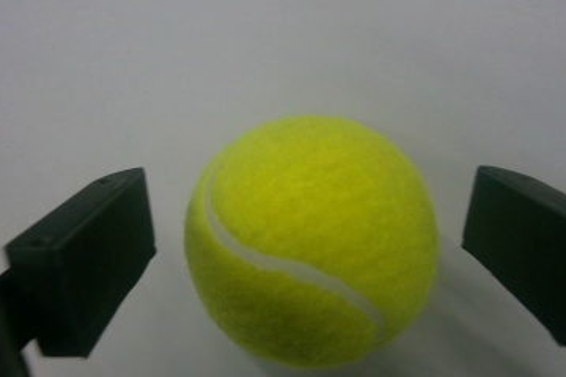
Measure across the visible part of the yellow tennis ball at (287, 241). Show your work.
Physical span ≈ 5.7 cm
Edge pixels: (186, 241), (436, 241)
Span in pixels = 436 - 186 = 250 px
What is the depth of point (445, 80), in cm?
14.2
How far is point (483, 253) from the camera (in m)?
0.08
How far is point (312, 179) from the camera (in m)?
0.07
